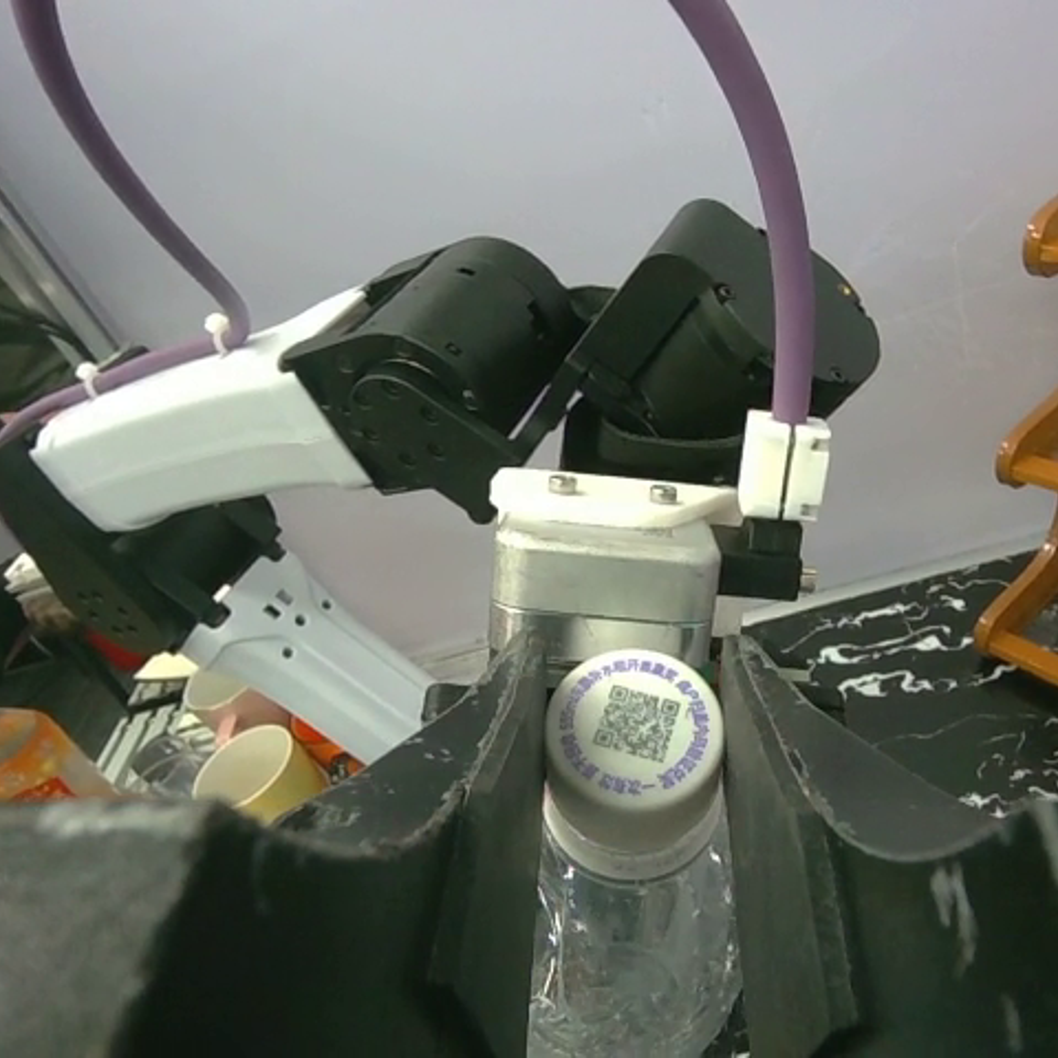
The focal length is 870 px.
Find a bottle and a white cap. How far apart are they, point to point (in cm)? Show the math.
Bottle: at (646, 770), depth ≈ 12.2 cm
White cap: at (631, 717), depth ≈ 12.6 cm
Offset in the image plane ≈ 0.7 cm
Depth offset = 12.6 - 12.2 = 0.4 cm
Total distance = sqrt(offset in the image plane^2 + depth offset^2) = sqrt(0.7^2 + 0.4^2) = 0.8 cm
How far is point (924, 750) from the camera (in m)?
0.61
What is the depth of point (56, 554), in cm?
38.5
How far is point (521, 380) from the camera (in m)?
0.27
